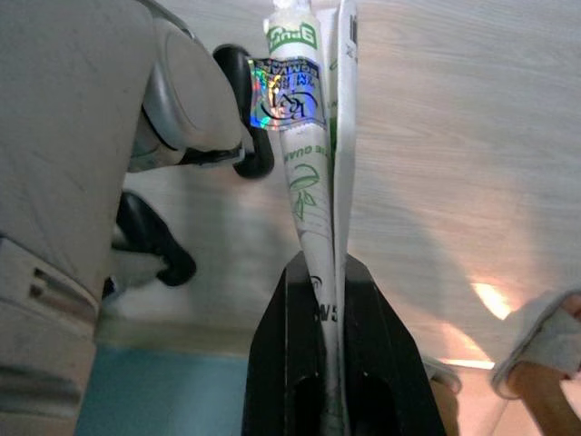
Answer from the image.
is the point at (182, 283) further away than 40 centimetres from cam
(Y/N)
Y.

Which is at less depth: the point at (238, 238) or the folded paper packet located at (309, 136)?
The folded paper packet located at (309, 136).

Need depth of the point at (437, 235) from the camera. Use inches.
26.3 inches.

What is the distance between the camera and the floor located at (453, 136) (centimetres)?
60.4 centimetres.

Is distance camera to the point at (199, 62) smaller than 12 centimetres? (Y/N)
N.

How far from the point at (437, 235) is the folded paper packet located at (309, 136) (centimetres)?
63.4 centimetres.

